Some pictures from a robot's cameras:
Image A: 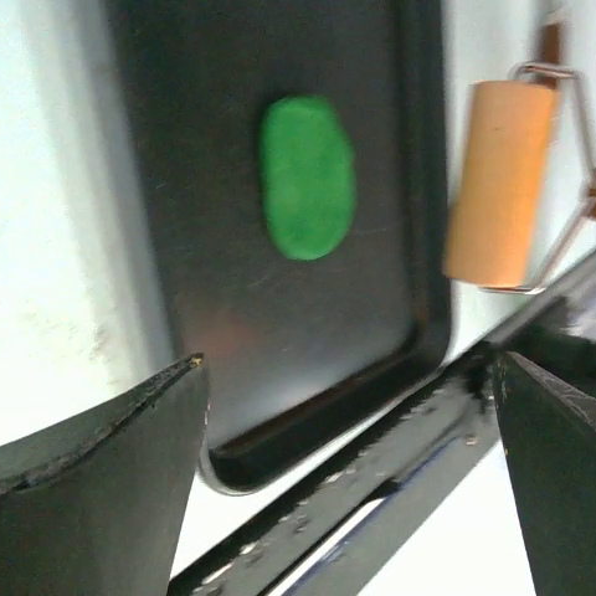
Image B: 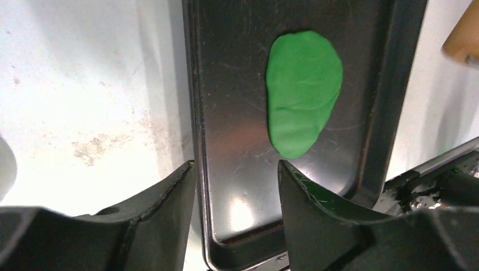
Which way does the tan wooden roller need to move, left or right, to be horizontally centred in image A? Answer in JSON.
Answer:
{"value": "left"}
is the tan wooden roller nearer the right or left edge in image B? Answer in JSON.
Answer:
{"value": "right"}
